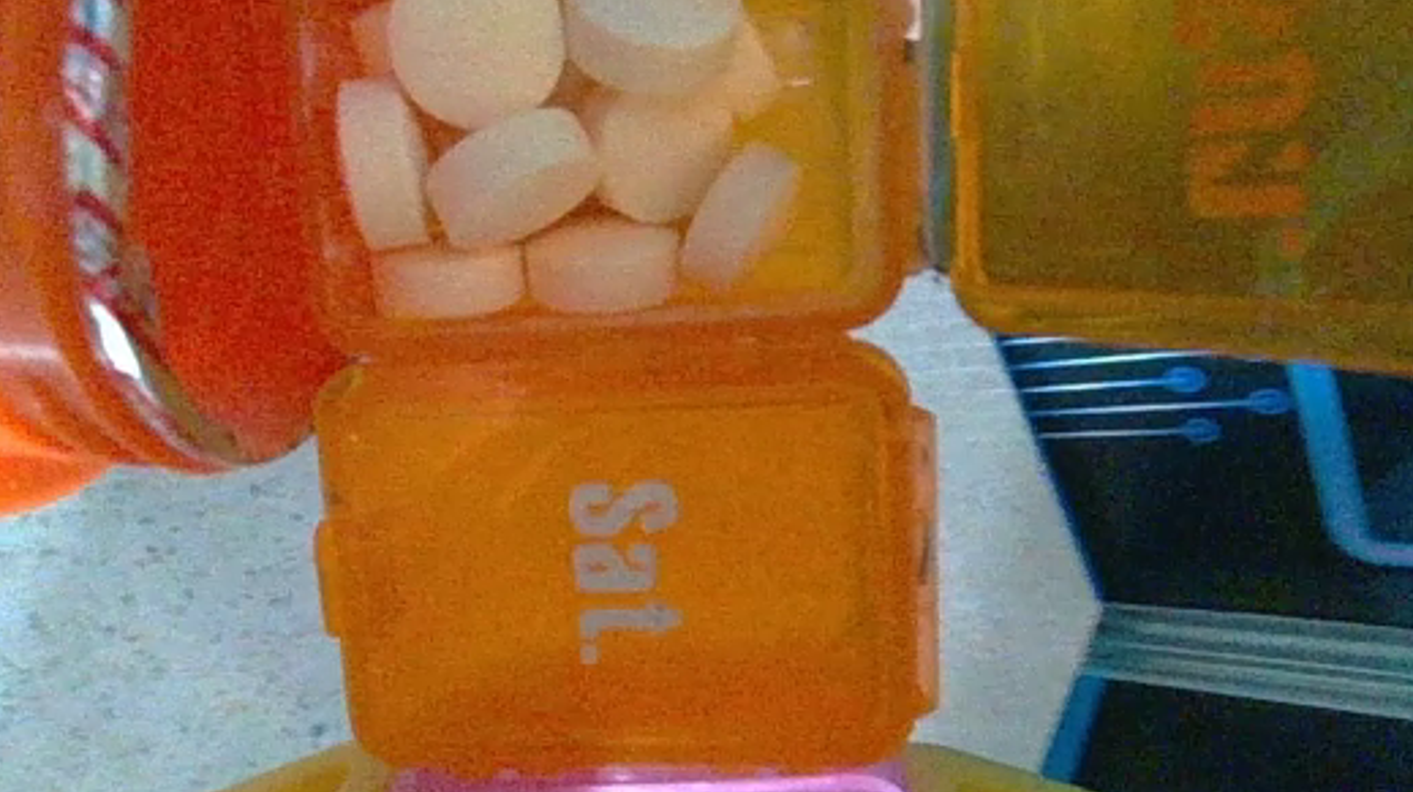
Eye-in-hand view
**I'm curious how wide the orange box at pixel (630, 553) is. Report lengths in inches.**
1.1 in wide.

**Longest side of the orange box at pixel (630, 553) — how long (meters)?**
It's about 0.040 m long.

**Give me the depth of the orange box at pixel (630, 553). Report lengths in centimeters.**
About 6.9 cm from the camera.

